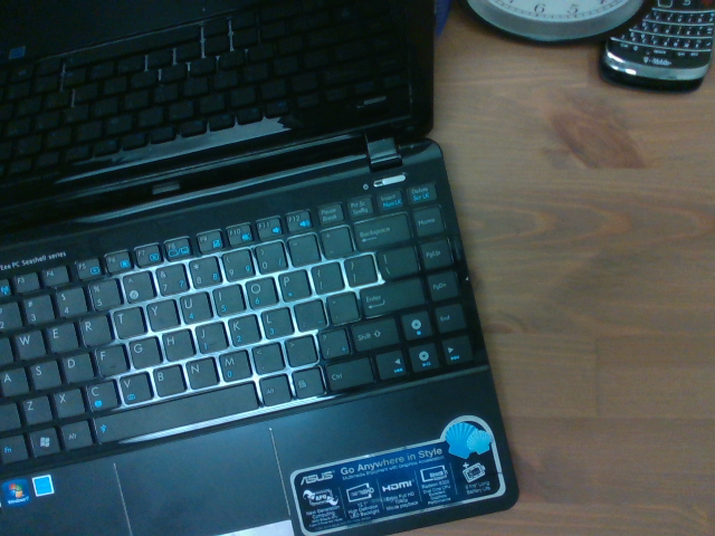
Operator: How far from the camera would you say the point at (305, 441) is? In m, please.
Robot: Close to 0.309m.
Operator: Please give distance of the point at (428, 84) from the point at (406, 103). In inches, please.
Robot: Approximately 0.6in.
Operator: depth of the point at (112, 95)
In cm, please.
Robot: It's roughly 34.2cm from the lens.
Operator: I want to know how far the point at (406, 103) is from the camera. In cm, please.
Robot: Around 32.5cm.
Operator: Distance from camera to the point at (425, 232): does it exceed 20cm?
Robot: yes
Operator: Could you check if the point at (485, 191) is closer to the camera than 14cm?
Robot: no
